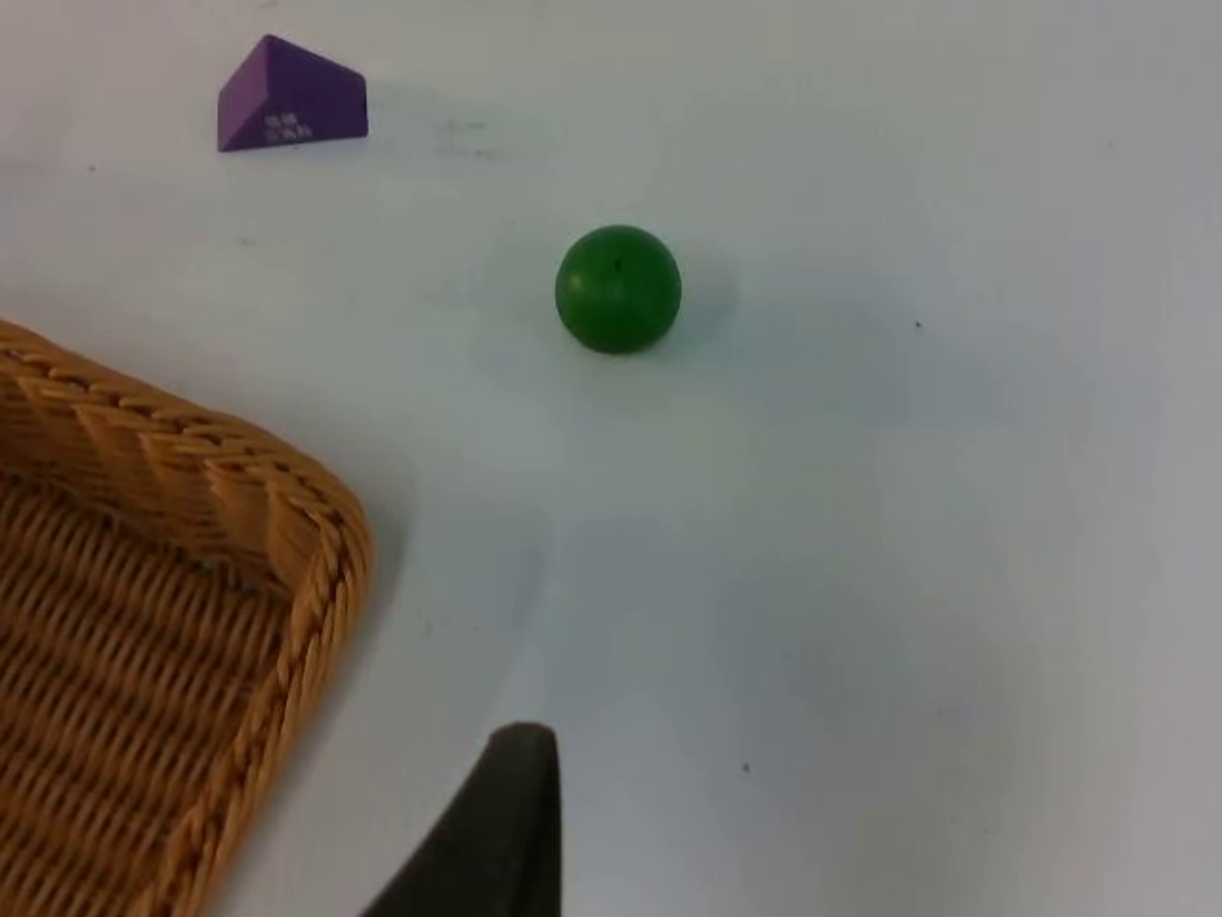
- Suppose wrapping paper unrolled sideways across the frame reached the green ball first and the purple block near (287, 96) second. Which edge, right or left, did it start at?
[A] left
[B] right
- [B]
- If this picture were rotated 90 degrees clockwise, which of the green ball or the purple block near (287, 96) would be further left?
[A] the purple block
[B] the green ball
- [B]
- In a mirrored, selfie-style preview of this shot, which way from the purple block near (287, 96) is the green ball: left or right?
[A] right
[B] left
- [B]
